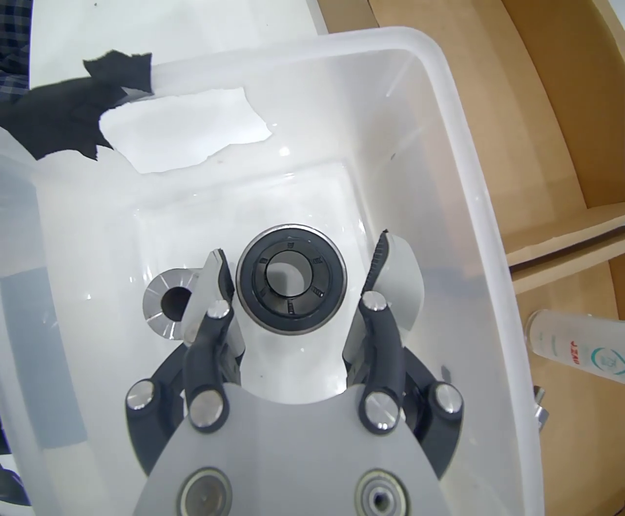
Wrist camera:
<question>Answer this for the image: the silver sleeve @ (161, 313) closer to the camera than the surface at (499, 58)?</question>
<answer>Yes</answer>
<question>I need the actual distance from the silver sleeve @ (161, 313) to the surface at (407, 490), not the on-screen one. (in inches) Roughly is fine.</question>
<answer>About 5 inches</answer>
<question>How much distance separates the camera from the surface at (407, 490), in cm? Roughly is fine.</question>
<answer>About 4 centimeters</answer>
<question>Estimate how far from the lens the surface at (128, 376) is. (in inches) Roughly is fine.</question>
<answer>About 6 inches</answer>
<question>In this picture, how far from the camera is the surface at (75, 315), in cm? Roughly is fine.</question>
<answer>About 16 centimeters</answer>
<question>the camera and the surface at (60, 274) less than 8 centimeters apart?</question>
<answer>No</answer>
